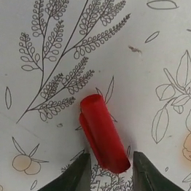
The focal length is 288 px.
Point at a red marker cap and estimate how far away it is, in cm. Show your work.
Pixel: (103, 133)
Edge pixels: (85, 97), (118, 174)
Apparent span = sqrt((118 - 85)**2 + (174 - 97)**2) = 84 px
Real span ~ 4.3 cm
Distance = focal length * real span / apparent span = 288 * 4.3 / 84 = 14.7 cm
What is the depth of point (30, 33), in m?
0.12
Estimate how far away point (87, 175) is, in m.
0.12
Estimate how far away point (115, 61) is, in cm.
12.8
